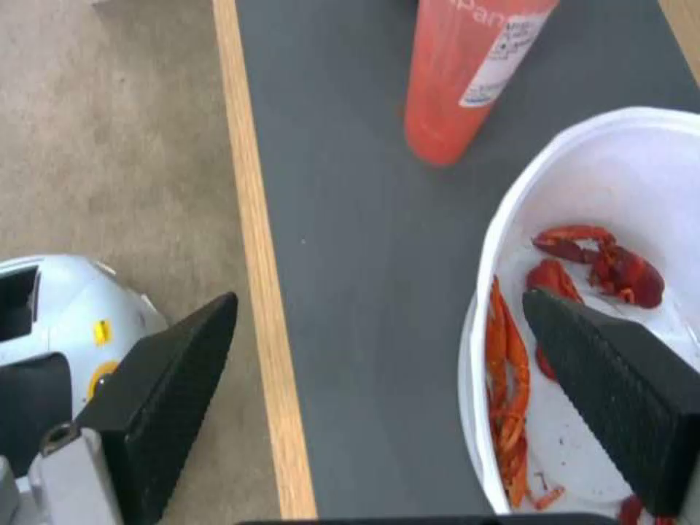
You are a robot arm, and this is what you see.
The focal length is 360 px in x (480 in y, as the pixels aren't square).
- depth of point x=74, y=449
(A) 14 mm
(B) 30 mm
(C) 140 mm
(D) 65 mm
- (D)
- I'm trying to figure out if point x=510, y=405 or point x=480, y=380 is closer to the camera. Which?
(A) point x=510, y=405
(B) point x=480, y=380
- (B)
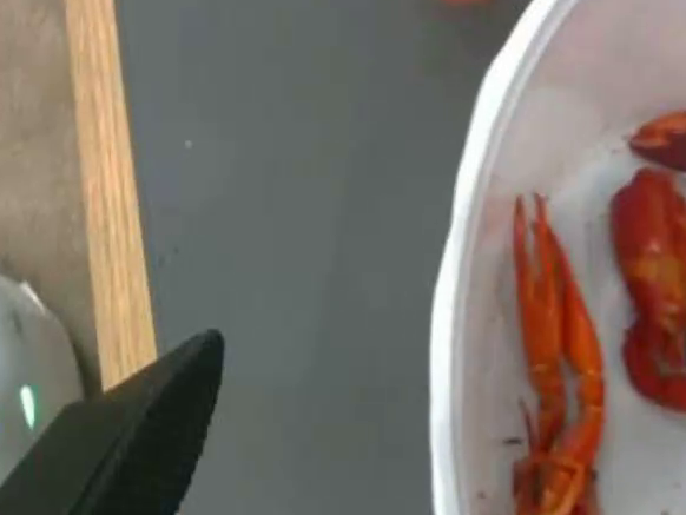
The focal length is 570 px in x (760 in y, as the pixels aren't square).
- depth of point x=232, y=53
(A) 250 mm
(B) 121 mm
- (A)
- I'm trying to figure out if point x=107, y=96 or point x=585, y=282 is closer to the camera. Which?
(A) point x=107, y=96
(B) point x=585, y=282
- (B)
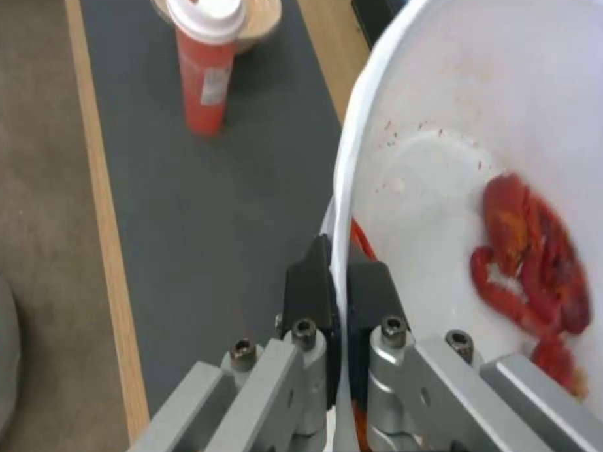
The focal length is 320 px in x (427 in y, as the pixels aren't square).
- depth of point x=586, y=46
(A) 157 mm
(B) 297 mm
- (A)
- I'm trying to figure out if point x=399, y=151 or point x=170, y=262 is closer to the camera. Which?
(A) point x=170, y=262
(B) point x=399, y=151
- (B)
